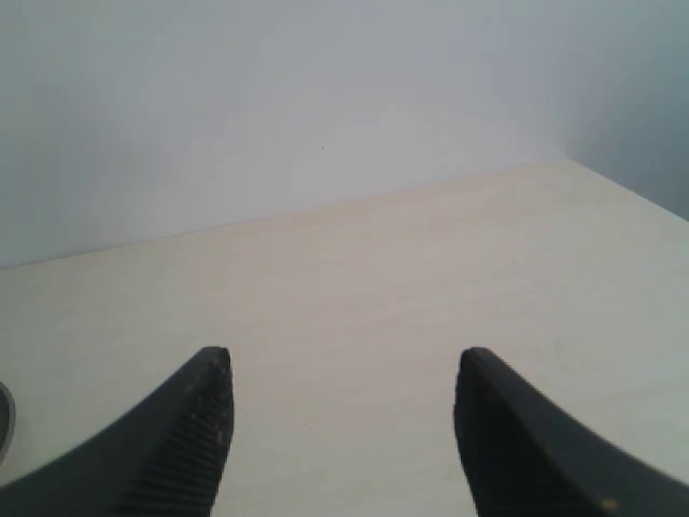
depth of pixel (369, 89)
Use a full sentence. The depth at pixel (369, 89) is 601 millimetres.
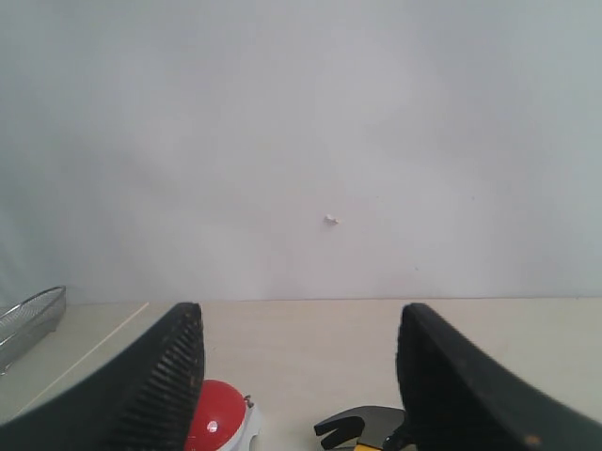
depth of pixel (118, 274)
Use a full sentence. The depth at pixel (118, 274) is 711 millimetres.
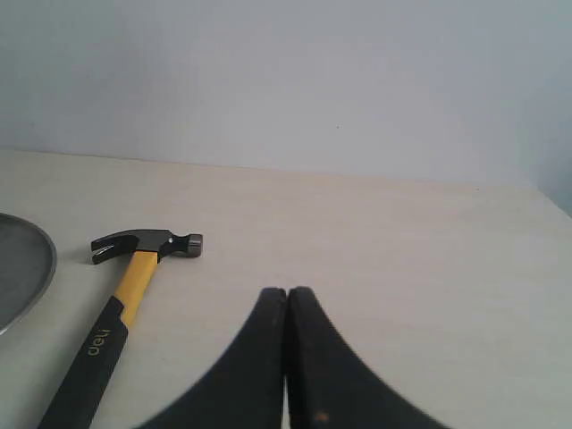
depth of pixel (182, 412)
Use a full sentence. The depth at pixel (182, 412) is 64 millimetres.
